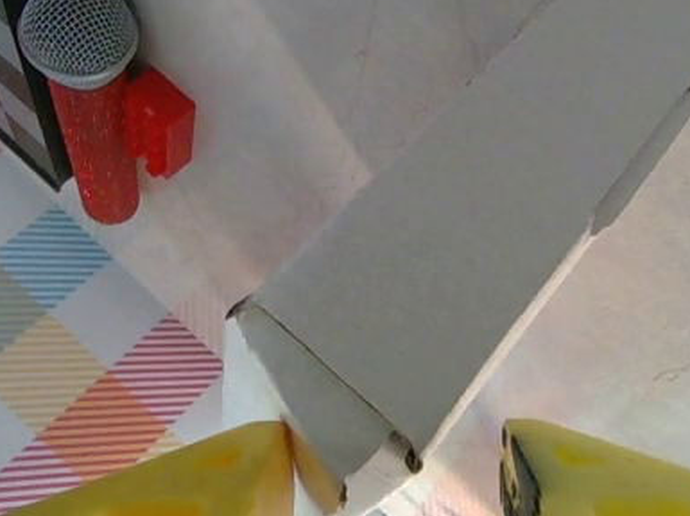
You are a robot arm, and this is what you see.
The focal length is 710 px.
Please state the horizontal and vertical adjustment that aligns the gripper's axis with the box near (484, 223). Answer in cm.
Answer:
1.3 cm right; 2.2 cm up
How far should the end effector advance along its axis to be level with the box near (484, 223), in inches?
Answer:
about 0.9 in
